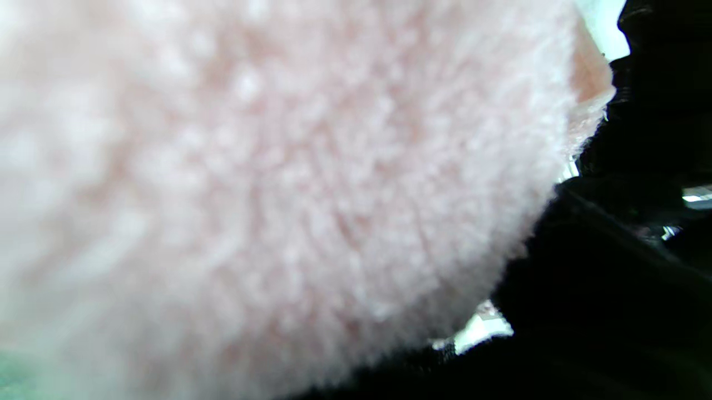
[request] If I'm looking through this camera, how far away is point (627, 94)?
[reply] 10.0cm.
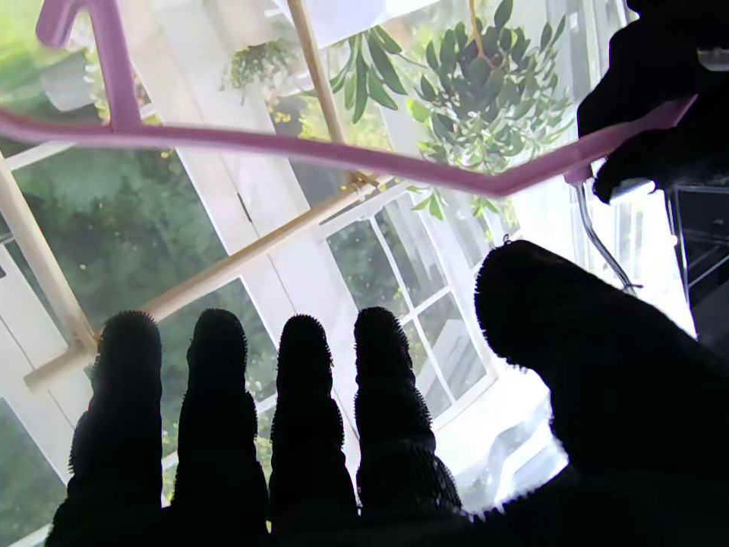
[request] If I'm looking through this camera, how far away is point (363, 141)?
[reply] 62.9cm.
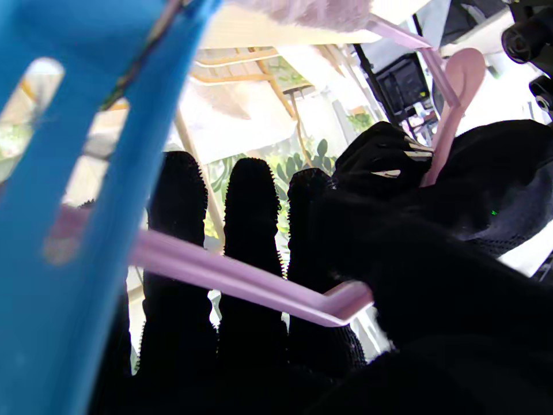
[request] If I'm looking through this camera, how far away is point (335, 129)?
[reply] 82.9cm.
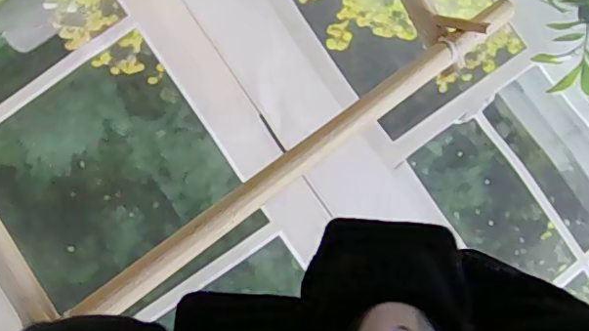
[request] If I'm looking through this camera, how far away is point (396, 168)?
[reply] 51.9cm.
